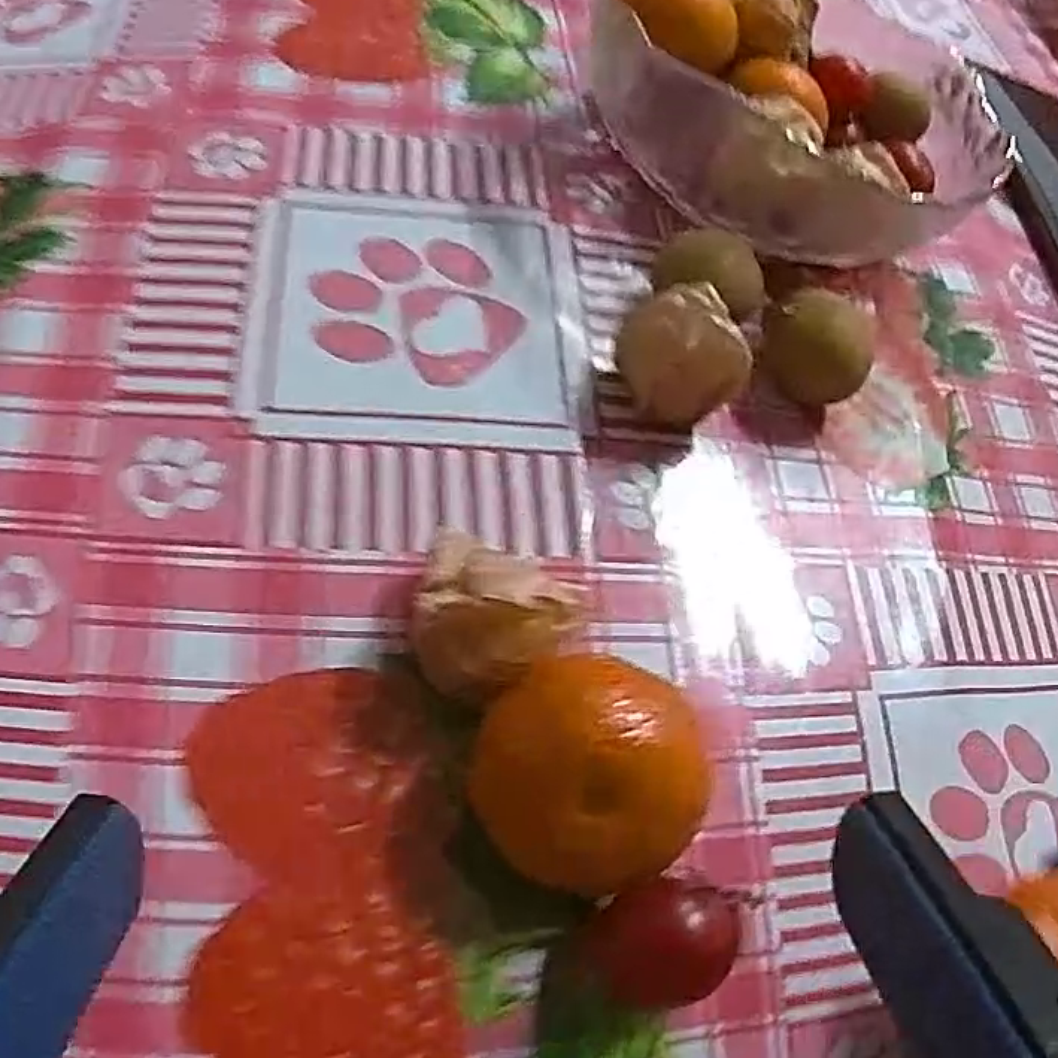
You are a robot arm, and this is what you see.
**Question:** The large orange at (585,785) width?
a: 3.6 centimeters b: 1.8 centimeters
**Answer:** a

